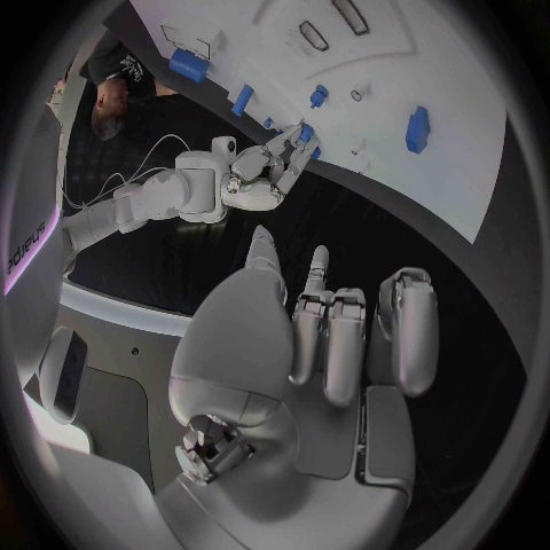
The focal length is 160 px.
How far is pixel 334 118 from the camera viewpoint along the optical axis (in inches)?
5.86

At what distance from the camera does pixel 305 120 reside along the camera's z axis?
19.6 cm

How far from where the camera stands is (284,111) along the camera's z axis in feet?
0.609

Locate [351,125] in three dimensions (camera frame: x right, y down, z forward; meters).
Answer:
(0.089, -0.140, 0.138)

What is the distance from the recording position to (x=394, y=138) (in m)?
0.103

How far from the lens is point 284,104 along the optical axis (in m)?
0.174

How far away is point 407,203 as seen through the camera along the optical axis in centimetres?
19.0

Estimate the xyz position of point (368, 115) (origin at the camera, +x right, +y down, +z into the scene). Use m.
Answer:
(0.091, -0.125, 0.106)

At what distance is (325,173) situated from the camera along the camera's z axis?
374mm

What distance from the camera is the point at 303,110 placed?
17.4 cm

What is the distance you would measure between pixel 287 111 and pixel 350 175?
0.574 ft

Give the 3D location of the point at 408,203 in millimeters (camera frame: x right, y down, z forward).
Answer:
(214, -92, 187)

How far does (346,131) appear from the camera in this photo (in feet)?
0.506

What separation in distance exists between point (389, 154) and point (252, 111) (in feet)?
0.804

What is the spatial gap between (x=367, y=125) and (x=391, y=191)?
0.433 feet
